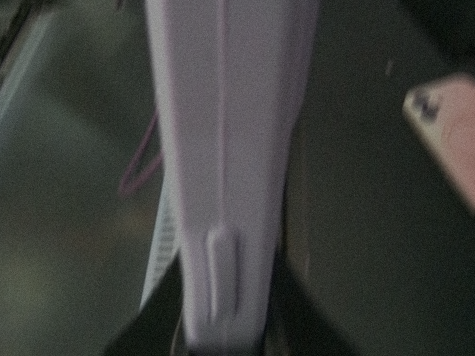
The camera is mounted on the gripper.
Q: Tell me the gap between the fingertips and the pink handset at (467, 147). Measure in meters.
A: Straight-line range from the fingertips to the pink handset at (467, 147): 0.357 meters.
